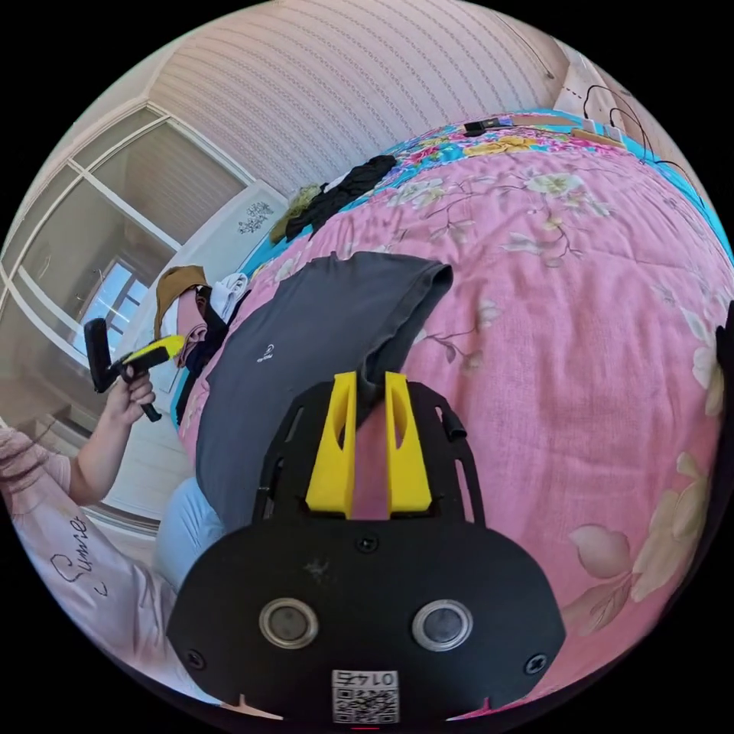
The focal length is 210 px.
- Work out how far the spot at pixel (x=453, y=294) is from the camera's viewpoint.
- 171 mm
- Work out how far the spot at pixel (x=232, y=228) is from the camera's viewpoint.
- 1097 mm
- Work out how far the spot at pixel (x=303, y=329) is from the camera's viewpoint.
- 305 mm
- Work out how far the spot at pixel (x=233, y=472) is from the camera's viewpoint.
- 257 mm
- Work out how far the spot at pixel (x=206, y=444) is from the camera's viewpoint.
- 347 mm
